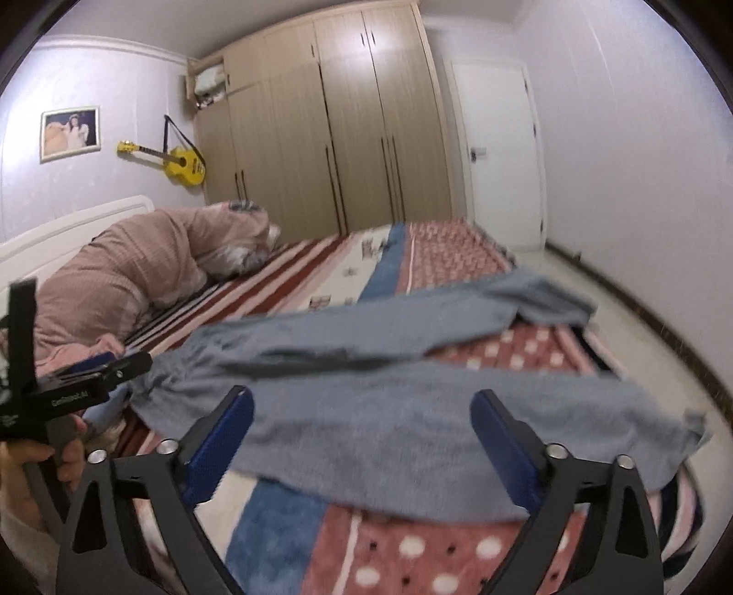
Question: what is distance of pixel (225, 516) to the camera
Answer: 19.3 cm

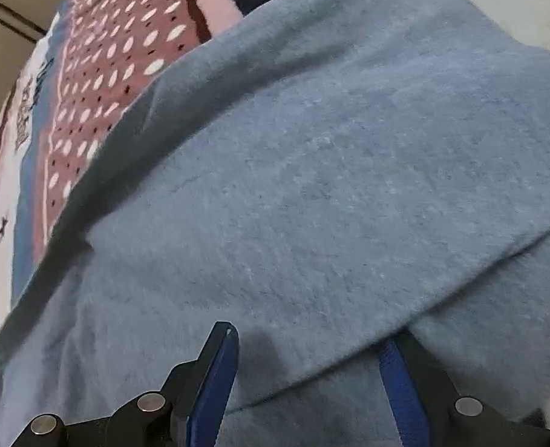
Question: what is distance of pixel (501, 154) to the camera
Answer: 11.0 cm

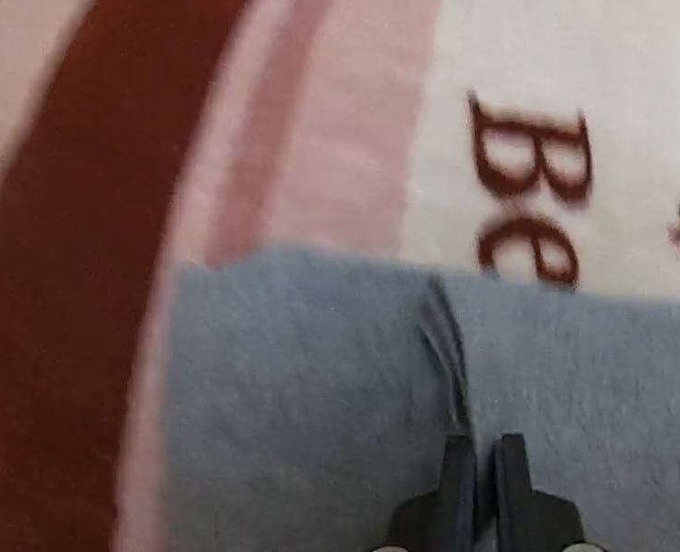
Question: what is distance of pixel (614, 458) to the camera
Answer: 13.5 cm

